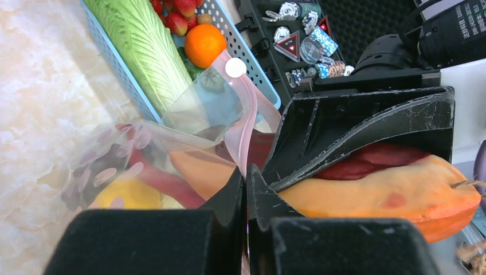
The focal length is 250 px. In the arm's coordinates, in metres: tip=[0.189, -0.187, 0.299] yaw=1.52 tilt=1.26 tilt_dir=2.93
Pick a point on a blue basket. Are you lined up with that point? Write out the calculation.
Blue basket: at (238, 50)
Going straight down, the gripper lands at: (166, 205)
Offset right in the image ≈ 0.086 m
Offset up in the image ≈ 0.276 m
Image right, in the arm's axes = (cos(yaw), sin(yaw)) = (cos(1.52), sin(1.52)) = (0.051, 0.999)
Image up, in the arm's axes = (-sin(yaw), cos(yaw)) = (-0.999, 0.051)
Move = offset right × image right + offset up × image up = 0.086 × (0.051, 0.999) + 0.276 × (-0.999, 0.051) = (-0.271, 0.100) m
Target = tip + move = (0.189, -0.187) + (-0.271, 0.100) = (-0.082, -0.087) m
Length of the move = √((-0.271)² + 0.100²) = 0.289 m
Lined up (within 0.02 m)? 0.289 ≥ 0.02, so no
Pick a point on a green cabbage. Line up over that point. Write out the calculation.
Green cabbage: at (138, 34)
Going straight down, the gripper lands at: (166, 205)
Offset right in the image ≈ -0.078 m
Offset up in the image ≈ 0.204 m
Image right, in the arm's axes = (cos(yaw), sin(yaw)) = (cos(1.52), sin(1.52)) = (0.051, 0.999)
Image up, in the arm's axes = (-sin(yaw), cos(yaw)) = (-0.999, 0.051)
Move = offset right × image right + offset up × image up = -0.078 × (0.051, 0.999) + 0.204 × (-0.999, 0.051) = (-0.208, -0.068) m
Target = tip + move = (0.189, -0.187) + (-0.208, -0.068) = (-0.019, -0.255) m
Length of the move = √((-0.208)² + (-0.068)²) = 0.219 m
Lined up to begin with (within 0.02 m)? 0.219 ≥ 0.02, so no
